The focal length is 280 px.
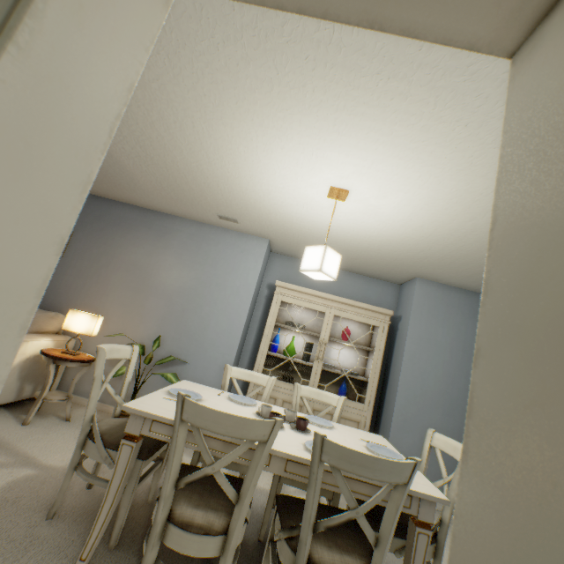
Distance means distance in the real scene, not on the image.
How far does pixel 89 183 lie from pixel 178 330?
305 cm

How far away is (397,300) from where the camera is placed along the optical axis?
13.2 feet

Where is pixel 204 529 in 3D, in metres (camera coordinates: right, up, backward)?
(-0.33, -1.03, -1.18)

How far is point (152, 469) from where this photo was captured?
1846 mm

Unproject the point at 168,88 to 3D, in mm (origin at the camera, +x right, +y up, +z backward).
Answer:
(-651, 1111, -1620)

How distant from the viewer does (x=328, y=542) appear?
4.17 ft

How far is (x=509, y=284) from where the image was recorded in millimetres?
506

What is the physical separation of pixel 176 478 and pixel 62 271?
3455mm

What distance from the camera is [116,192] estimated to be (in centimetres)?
348

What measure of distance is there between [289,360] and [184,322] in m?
1.44

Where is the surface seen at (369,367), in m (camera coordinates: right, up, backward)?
(1.12, -1.09, -3.59)

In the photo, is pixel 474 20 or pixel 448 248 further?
pixel 448 248

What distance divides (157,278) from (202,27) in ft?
9.33

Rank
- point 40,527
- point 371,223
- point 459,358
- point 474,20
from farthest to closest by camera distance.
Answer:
1. point 459,358
2. point 371,223
3. point 40,527
4. point 474,20

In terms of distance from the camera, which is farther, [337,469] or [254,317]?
[254,317]

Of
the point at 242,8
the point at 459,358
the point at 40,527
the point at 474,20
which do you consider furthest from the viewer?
the point at 459,358

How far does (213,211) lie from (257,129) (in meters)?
1.62

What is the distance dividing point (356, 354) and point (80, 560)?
3147 millimetres

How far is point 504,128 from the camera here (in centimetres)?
65

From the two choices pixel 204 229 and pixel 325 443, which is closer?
pixel 325 443

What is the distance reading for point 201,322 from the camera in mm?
3457

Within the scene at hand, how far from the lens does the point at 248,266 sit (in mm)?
3600

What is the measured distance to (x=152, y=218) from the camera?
147 inches
